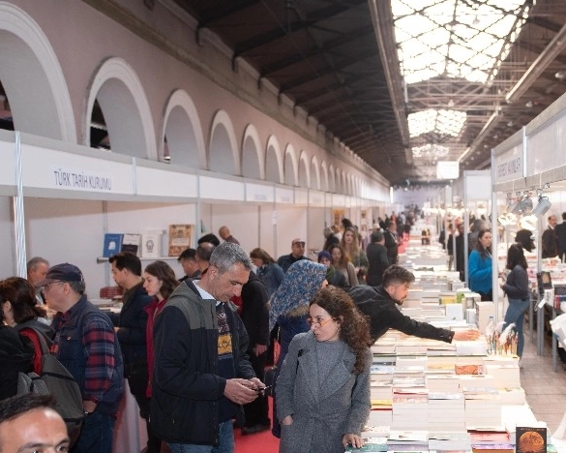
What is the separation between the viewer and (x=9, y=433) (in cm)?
173

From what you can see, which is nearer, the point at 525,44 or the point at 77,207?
the point at 77,207

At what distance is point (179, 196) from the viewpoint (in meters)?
6.57

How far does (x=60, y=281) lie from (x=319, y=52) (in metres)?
11.0

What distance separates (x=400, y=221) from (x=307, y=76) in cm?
2579

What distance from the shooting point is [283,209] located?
16.9 metres

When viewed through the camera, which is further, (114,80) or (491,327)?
(114,80)

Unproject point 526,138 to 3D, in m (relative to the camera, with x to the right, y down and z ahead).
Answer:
(1.37, -0.49, 4.45)

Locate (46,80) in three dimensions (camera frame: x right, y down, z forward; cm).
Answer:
(-189, -116, 641)

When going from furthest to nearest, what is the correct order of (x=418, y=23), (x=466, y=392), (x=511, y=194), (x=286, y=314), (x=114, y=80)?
(x=418, y=23), (x=114, y=80), (x=511, y=194), (x=286, y=314), (x=466, y=392)

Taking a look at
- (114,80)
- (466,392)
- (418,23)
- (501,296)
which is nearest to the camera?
(466,392)

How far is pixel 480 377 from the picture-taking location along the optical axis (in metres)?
4.12

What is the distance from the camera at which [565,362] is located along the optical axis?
9.14 metres

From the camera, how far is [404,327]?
5.02m

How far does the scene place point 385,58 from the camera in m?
10.8

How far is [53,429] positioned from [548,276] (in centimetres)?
929

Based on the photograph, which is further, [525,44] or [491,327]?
[525,44]

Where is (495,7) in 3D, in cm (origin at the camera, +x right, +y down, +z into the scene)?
(297, -305, 1120)

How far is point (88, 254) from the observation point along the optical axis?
8509 mm

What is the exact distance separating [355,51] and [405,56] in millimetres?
1272

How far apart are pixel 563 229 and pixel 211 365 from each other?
44.5 ft

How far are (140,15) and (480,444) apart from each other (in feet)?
21.8

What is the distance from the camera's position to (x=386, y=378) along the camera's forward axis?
13.6ft
